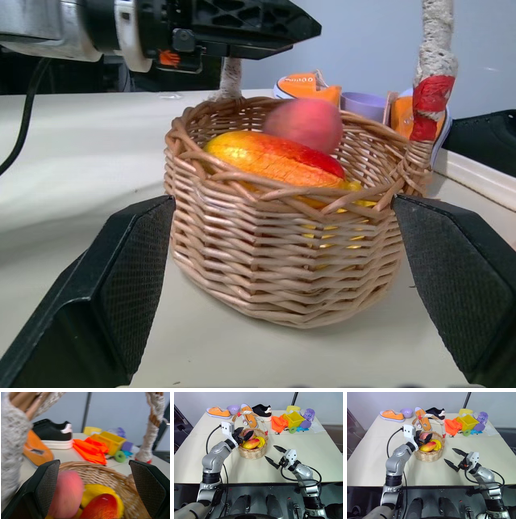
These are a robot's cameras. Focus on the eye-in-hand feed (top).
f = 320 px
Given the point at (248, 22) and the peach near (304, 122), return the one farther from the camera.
peach near (304, 122)
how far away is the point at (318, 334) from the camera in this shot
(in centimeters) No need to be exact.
20
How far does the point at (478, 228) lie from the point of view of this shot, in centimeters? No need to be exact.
7
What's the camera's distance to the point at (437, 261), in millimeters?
78
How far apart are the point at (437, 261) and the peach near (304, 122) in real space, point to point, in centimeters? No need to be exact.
21
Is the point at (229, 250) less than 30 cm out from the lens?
yes
